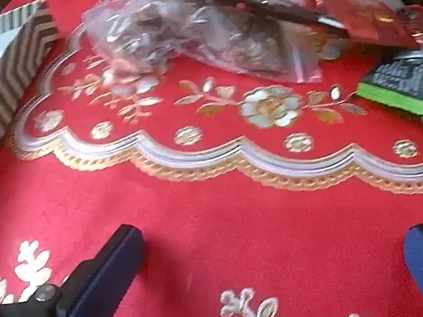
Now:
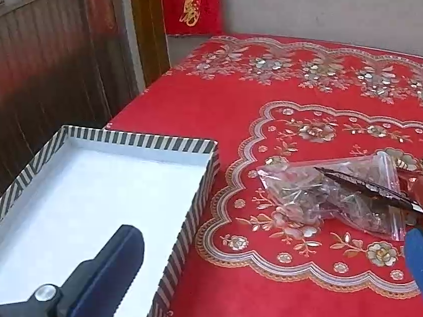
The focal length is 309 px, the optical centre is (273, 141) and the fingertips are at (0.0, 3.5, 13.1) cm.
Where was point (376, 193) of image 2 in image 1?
out of view
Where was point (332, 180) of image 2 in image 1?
out of view
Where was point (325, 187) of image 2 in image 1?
[158, 5]
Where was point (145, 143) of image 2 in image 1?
out of view
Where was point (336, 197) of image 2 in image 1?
[178, 18]
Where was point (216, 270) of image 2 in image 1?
[17, 166]
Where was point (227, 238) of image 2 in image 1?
[41, 117]
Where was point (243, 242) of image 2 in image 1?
[57, 118]
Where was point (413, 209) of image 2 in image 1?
[322, 22]
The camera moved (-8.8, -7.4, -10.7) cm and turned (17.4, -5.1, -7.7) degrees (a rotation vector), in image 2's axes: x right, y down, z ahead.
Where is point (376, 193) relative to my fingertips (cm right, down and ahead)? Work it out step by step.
In image 1: out of view, so can't triangulate
Depth by eye ≈ 26.5 cm
Right of the camera ≈ 9.3 cm
Down from the camera ≈ 4.7 cm
Offset = (right, down, depth) − fingertips = (9.3, 4.7, 26.5) − (0.0, 3.5, 13.1) = (9.3, 1.2, 13.4) cm
Between the fingers? no
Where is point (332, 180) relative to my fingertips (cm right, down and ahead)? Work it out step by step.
In image 1: out of view, so can't triangulate
Depth by eye ≈ 27.8 cm
Right of the camera = (x − centre x) × depth / focal length = (332 − 273) × 27.8 / 309 = 5.3 cm
Down from the camera = (y − centre y) × depth / focal length = (180 − 141) × 27.8 / 309 = 3.5 cm
Offset = (right, down, depth) − fingertips = (5.3, 3.5, 27.8) − (0.0, 3.5, 13.1) = (5.3, 0.0, 14.7) cm
Between the fingers? no
